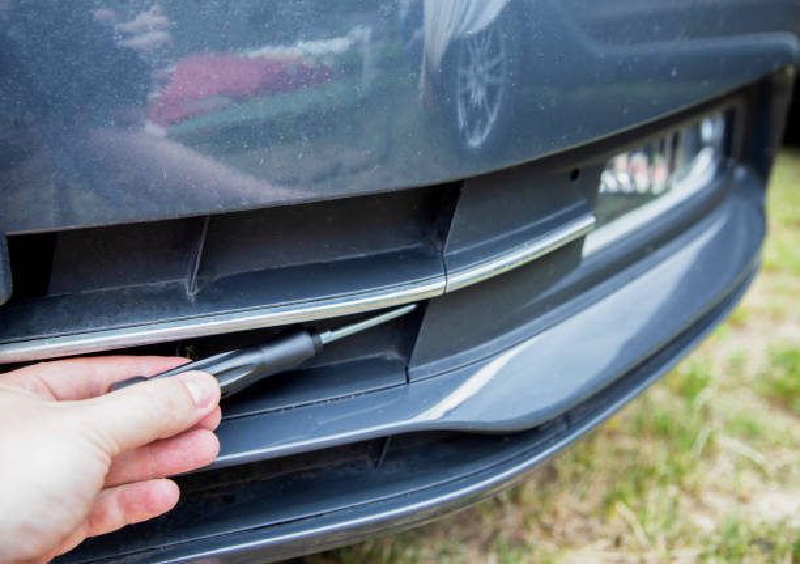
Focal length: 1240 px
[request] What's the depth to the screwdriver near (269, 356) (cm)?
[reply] Around 66.9cm.
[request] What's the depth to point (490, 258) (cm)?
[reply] Around 72.3cm.
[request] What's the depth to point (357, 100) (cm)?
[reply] Around 63.1cm.
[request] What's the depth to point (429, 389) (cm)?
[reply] Around 71.8cm.
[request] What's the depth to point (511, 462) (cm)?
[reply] Around 74.5cm.
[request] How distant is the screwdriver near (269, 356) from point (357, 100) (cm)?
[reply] I get 14.7cm.
